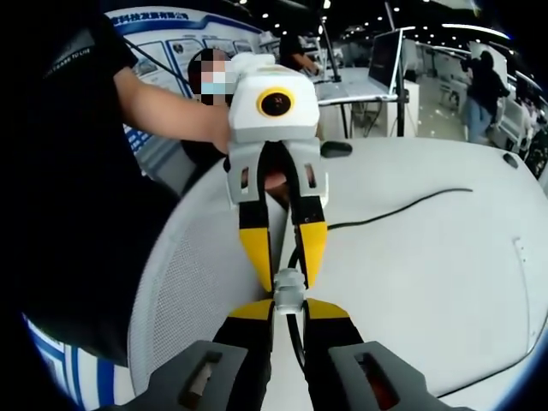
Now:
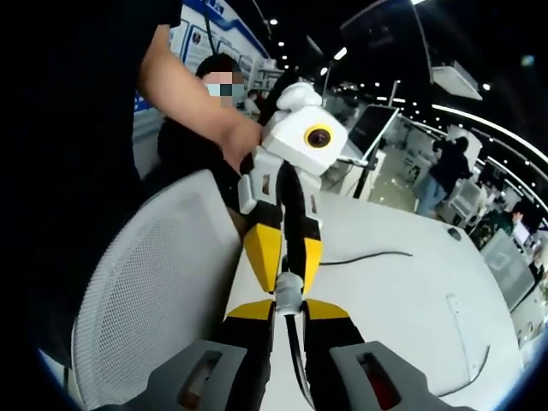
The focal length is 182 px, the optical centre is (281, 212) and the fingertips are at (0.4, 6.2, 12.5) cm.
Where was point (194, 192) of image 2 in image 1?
[216, 185]
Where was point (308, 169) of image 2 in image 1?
[296, 137]
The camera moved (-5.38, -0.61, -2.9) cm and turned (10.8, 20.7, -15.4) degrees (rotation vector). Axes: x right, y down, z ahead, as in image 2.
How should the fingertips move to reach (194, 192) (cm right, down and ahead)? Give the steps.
In image 1: (216, 185)
Lens distortion: too large to triangulate
Depth ~ 30.2 cm
Right of the camera ~ -15.8 cm
Down from the camera ~ -3.7 cm
Offset = (right, down, depth) - fingertips = (-15.8, -3.7, 30.2) - (0.4, 6.2, 12.5) = (-16.2, -9.9, 17.7) cm
If I closed now, would that point be between the fingertips? no
